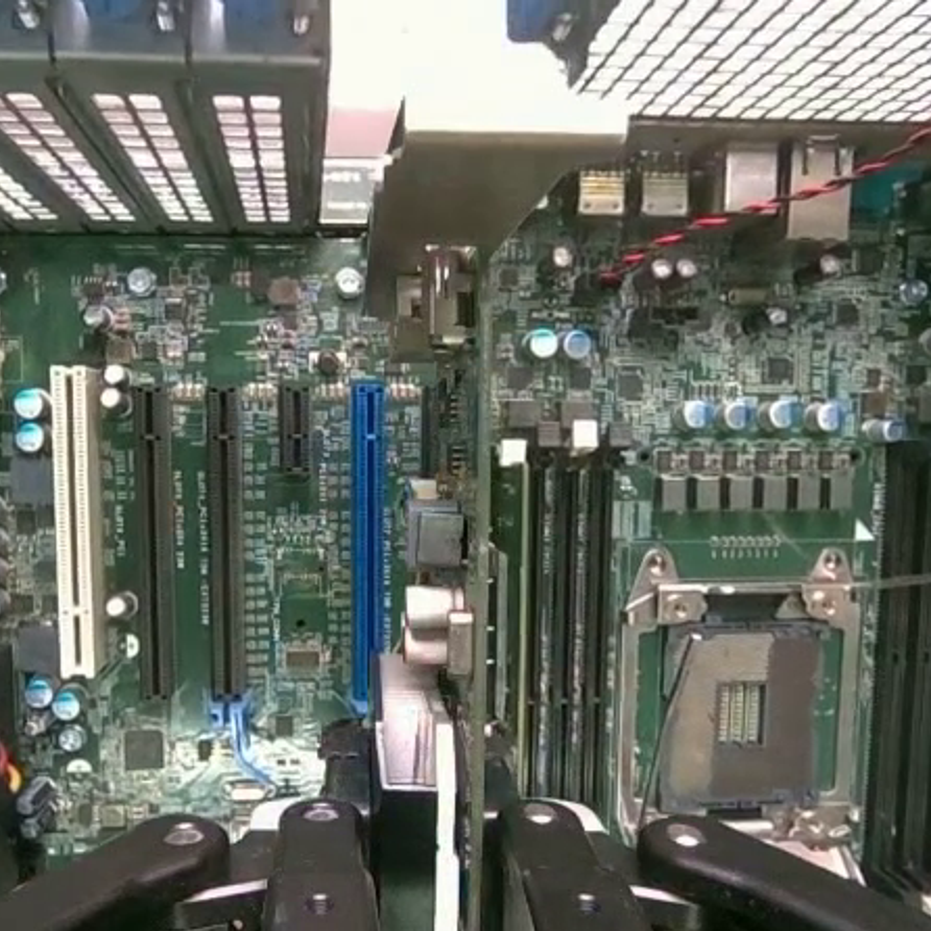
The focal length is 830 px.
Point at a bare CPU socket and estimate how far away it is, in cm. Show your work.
Position in the image: (744, 710)
Edges: (738, 817), (746, 579)
Span in the image = √((746 - 738)² + (817 - 579)²) = 238 px
Physical span ≈ 7.6 cm
Distance from the camera = focal length × physical span / span in the image = 830 × 7.6 / 238 = 26.5 cm
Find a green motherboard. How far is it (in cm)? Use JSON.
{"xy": [261, 312], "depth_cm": 23.5}
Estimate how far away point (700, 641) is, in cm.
24.9
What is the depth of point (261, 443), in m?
0.24
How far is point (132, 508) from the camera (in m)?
0.24
